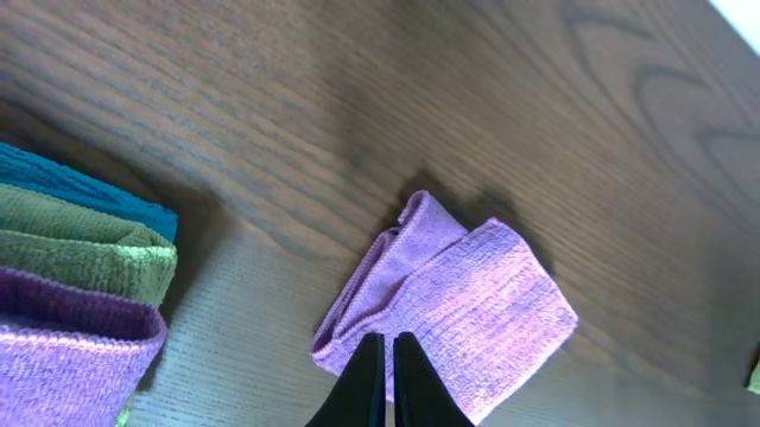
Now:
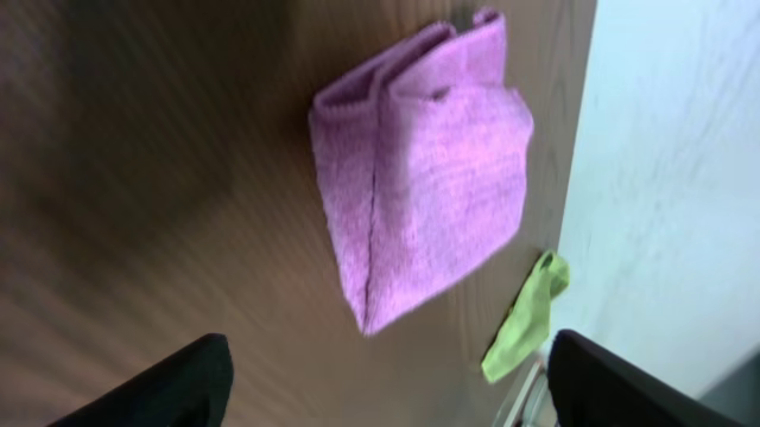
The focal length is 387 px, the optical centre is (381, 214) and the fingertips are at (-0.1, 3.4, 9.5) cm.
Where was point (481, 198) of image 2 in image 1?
[501, 324]
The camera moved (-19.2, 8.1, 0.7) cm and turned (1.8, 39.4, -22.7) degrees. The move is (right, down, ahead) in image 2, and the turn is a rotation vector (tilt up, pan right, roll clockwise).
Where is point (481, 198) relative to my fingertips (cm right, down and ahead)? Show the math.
Match in image 1: (501, 324)
Lens distortion: small
Without the rotation = (501, 324) rotated by (-1.8, -39.4, 22.7) degrees = (169, 330)
Parallax in x = 169 - 481 = -312 px
Pixels from centre = 169 - 381 = -212 px
Depth = (focal length * move right - pixels from centre * move ahead) / parallax = (387 * (-19.2) - (-212) * 0.7) / (-312) = (-7430.4 - (-148.4)) / (-312) = -7282 / (-312) = 23.3 cm
Right of the camera = (x - centre x) * depth / focal length = (481 - 381) * 23.3 / 387 = 6.0 cm
Down from the camera = (y - centre y) * depth / focal length = (198 - 214) * 23.3 / 387 = -1.0 cm
From the fingertips = (right, down, depth) - fingertips = (6.0, -1.0, 23.3) - (-0.1, 3.4, 9.5) = (6.1, -4.4, 13.8) cm
Between the fingers? no
